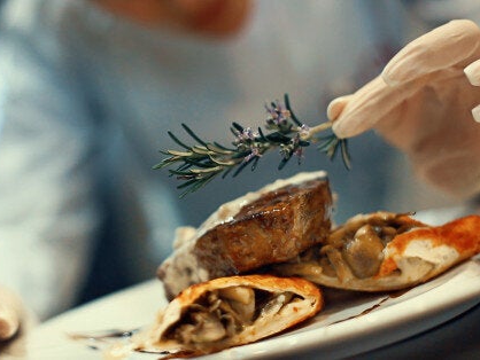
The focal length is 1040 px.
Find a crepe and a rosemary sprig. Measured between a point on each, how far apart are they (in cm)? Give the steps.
Crepe: at (392, 251), depth ≈ 51.6 cm
Rosemary sprig: at (248, 147), depth ≈ 53.3 cm
Difference in the image plane ≈ 8.8 cm
Depth difference = 53.3 - 51.6 = 1.7 cm
Total distance = √(difference in the image plane² + depth difference²) = √(8.8² + 1.7²) = 9.0 cm
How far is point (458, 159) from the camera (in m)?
0.635
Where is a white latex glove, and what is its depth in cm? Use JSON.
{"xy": [444, 107], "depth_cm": 61.0}
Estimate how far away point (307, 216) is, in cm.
52.8
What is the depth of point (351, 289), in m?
0.523
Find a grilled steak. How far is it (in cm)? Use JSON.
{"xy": [252, 232], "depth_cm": 51.6}
